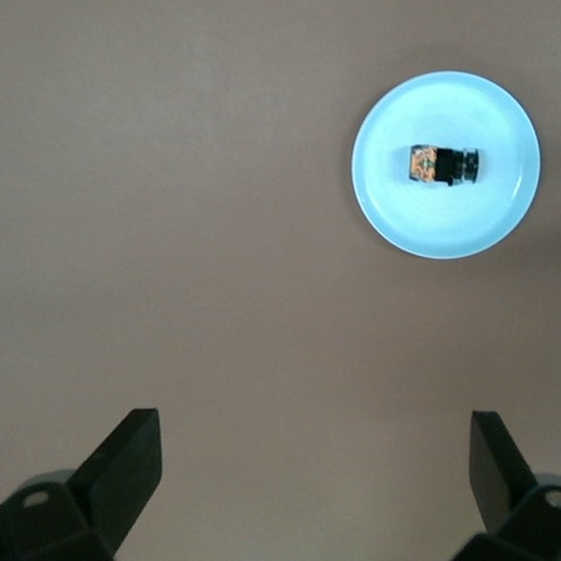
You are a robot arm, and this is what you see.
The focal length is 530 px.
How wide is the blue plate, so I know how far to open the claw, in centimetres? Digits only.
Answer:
19
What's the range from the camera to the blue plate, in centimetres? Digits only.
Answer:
53
